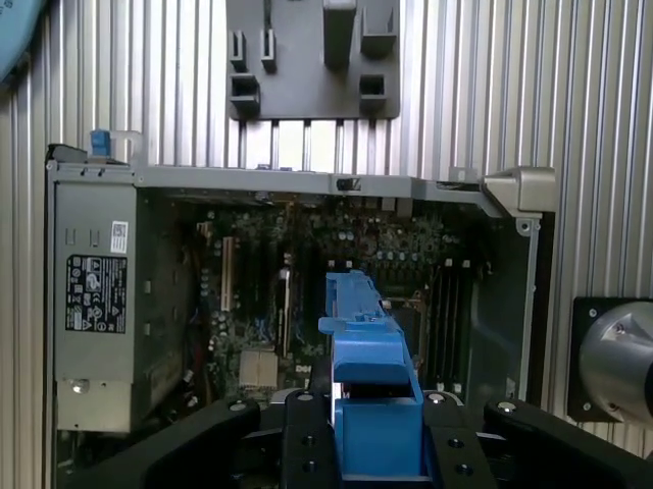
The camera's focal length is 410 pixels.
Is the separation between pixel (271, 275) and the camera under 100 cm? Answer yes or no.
yes
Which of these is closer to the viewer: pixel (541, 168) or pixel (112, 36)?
pixel (541, 168)
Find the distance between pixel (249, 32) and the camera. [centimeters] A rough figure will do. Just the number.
47
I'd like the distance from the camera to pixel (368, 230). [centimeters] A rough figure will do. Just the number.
47
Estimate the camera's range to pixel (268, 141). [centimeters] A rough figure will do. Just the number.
49
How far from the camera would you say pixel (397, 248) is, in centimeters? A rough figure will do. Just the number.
48
